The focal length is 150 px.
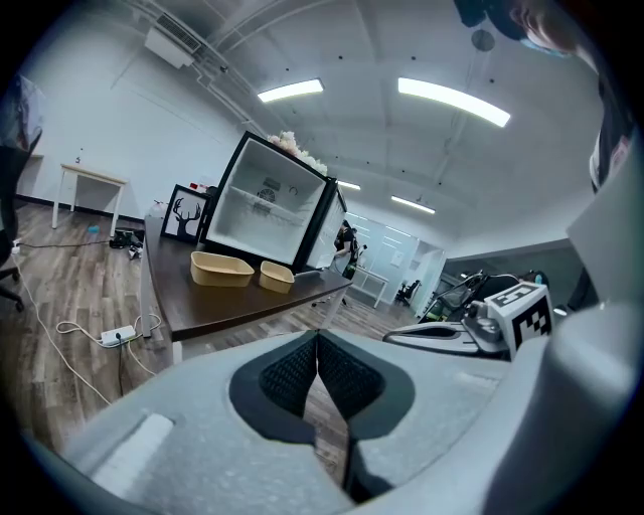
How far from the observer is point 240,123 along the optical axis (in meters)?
2.618

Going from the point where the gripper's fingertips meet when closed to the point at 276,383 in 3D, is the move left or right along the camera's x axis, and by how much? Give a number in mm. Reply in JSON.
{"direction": "left", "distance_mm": 28}

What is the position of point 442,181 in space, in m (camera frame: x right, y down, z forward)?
(3.309, -1.970, 3.183)

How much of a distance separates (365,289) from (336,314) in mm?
2245

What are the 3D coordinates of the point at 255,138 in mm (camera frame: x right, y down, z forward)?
(-245, -452, 478)

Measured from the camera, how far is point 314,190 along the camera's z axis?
0.708 meters

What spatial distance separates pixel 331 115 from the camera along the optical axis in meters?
2.791

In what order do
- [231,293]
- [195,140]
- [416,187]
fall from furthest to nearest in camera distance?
1. [416,187]
2. [195,140]
3. [231,293]

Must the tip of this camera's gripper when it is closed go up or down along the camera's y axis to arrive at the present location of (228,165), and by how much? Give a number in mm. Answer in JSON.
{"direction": "up", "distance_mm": 383}

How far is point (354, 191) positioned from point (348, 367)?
5.752 m

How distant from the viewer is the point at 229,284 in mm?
360

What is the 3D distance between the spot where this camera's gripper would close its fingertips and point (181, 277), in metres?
0.376

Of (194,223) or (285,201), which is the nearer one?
(194,223)

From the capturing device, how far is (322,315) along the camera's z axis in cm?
212.6

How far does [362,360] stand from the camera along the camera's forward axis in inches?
2.42

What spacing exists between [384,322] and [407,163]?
154.75 inches

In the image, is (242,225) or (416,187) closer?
(242,225)

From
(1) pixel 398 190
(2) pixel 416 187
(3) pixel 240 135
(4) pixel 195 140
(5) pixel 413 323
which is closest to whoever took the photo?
(4) pixel 195 140

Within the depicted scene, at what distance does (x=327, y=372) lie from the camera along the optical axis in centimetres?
8.3

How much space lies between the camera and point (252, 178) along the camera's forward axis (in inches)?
27.20

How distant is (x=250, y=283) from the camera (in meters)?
0.440

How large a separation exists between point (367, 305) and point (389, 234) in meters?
2.515

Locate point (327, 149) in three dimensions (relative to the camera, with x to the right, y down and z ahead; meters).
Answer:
(0.273, -3.252, 4.129)

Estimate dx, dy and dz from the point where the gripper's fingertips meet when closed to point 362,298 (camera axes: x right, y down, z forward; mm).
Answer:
(1186, 1126, 3841)

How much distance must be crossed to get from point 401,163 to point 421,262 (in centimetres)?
337.6

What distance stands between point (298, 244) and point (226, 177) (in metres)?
0.408

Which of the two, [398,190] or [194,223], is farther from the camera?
[398,190]
